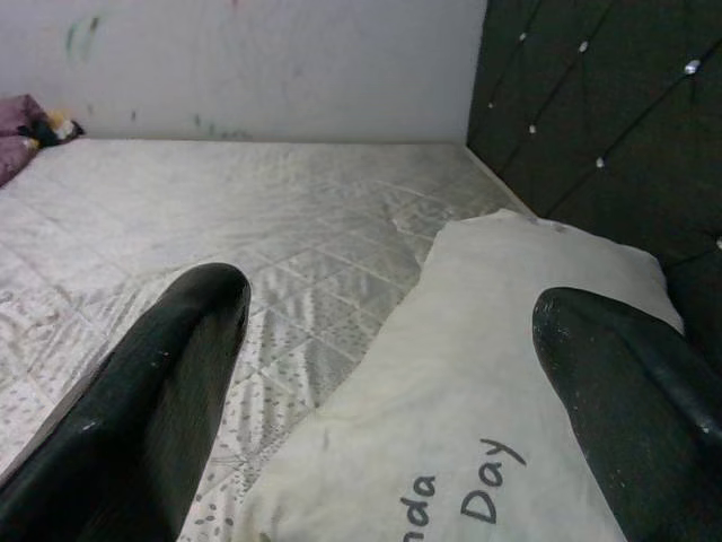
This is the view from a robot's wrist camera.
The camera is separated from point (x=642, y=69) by seventy-one centimetres.
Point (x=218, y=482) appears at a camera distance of forty-seven centimetres.
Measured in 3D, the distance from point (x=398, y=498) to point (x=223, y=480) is twenty-three centimetres.
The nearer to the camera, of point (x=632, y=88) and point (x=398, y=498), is point (x=398, y=498).
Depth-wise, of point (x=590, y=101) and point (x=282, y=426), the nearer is point (x=282, y=426).
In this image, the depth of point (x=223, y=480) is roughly forty-seven centimetres.
